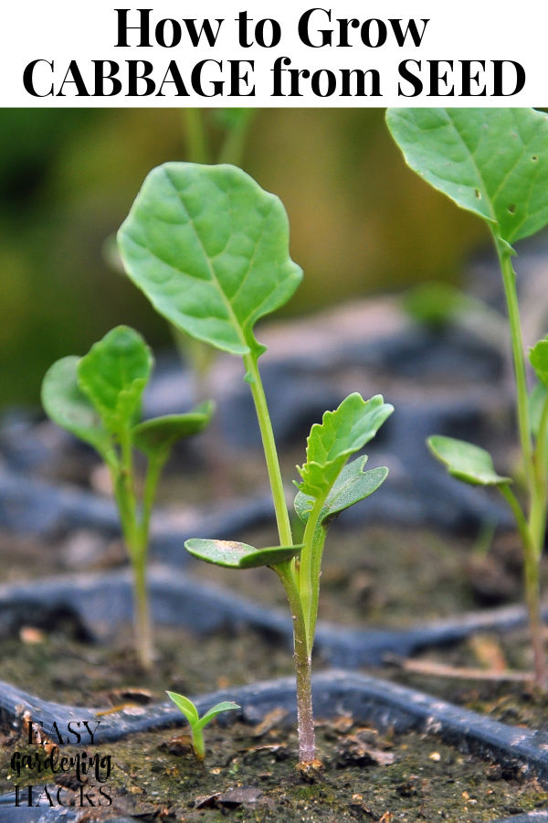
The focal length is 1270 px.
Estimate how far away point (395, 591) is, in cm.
28.0
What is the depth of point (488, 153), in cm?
18.9
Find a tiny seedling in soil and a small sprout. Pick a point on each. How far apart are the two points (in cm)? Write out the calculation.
Tiny seedling in soil: at (219, 304), depth ≈ 17.2 cm
Small sprout: at (116, 438), depth ≈ 21.4 cm
Gap across the image ≈ 2.7 cm
Depth gap = 21.4 - 17.2 = 4.2 cm
Straight-line distance = √(gap across the image² + depth gap²) = √(2.7² + 4.2²) = 5.0 cm
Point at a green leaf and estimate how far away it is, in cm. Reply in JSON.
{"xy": [209, 252], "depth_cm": 17.2}
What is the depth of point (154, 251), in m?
0.167
